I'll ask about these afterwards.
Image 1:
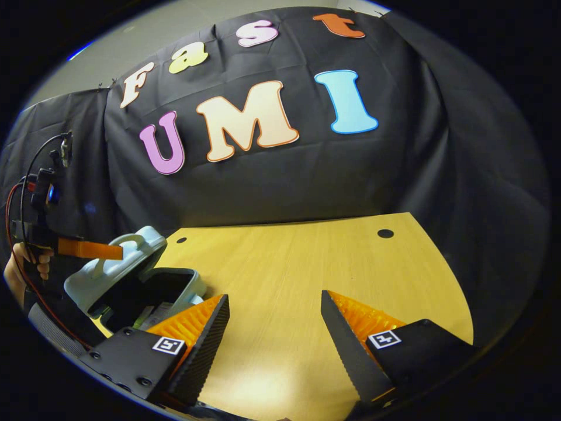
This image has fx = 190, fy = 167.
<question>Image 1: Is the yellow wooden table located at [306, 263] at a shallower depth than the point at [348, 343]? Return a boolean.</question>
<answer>false</answer>
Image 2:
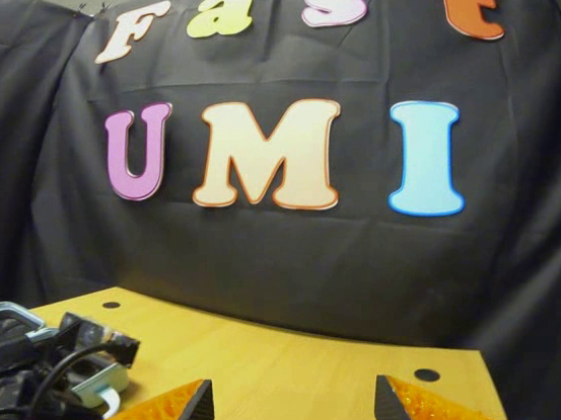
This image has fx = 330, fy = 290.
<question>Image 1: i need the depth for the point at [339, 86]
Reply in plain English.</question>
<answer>50.4 cm.</answer>
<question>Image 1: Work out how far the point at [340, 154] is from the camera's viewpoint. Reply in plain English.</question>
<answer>Close to 60.3 cm.</answer>
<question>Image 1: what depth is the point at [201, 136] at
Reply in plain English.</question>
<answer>Roughly 61.5 cm.</answer>
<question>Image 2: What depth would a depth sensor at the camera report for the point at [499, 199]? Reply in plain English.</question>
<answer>Roughly 61.9 cm from the viewpoint.</answer>
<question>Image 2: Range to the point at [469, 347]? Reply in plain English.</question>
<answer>Estimated at 64.0 cm.</answer>
